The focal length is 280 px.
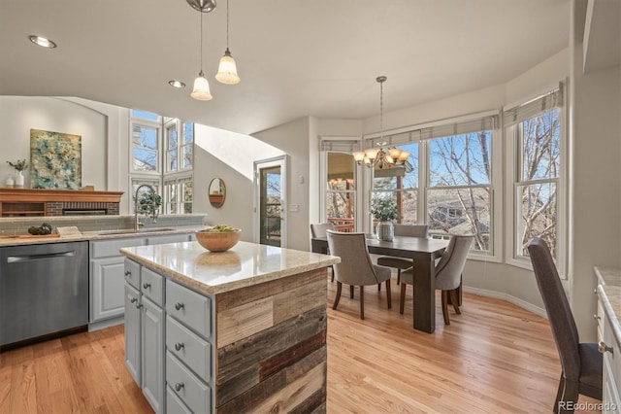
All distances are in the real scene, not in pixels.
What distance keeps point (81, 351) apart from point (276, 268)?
2.16m

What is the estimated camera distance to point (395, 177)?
14.9 ft

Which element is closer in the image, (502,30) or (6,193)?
(502,30)

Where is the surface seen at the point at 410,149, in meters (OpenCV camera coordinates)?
(1.59, -0.92, 4.39)

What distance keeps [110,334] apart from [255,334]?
2.24 metres

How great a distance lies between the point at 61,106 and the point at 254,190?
5897 millimetres

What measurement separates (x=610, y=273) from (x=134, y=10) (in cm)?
371

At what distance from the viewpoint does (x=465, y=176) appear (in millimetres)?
3865

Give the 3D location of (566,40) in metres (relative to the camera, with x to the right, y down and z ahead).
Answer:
(2.38, -1.55, 2.58)

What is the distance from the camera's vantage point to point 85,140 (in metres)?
7.53

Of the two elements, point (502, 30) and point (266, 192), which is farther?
point (266, 192)

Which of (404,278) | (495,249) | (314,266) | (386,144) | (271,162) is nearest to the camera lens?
(314,266)

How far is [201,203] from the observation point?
769cm

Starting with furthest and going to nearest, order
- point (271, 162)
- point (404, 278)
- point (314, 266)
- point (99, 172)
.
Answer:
point (99, 172) → point (271, 162) → point (404, 278) → point (314, 266)

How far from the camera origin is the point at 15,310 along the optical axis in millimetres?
2250

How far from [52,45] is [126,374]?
2.96m

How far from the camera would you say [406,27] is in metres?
2.38

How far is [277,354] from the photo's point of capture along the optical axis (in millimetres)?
1270

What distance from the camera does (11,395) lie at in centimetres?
174

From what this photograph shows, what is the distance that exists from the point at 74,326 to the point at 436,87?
15.5 feet

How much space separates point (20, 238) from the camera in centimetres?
240

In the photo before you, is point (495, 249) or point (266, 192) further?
point (266, 192)

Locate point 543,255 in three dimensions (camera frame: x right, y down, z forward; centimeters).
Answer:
(111, 23, 131)
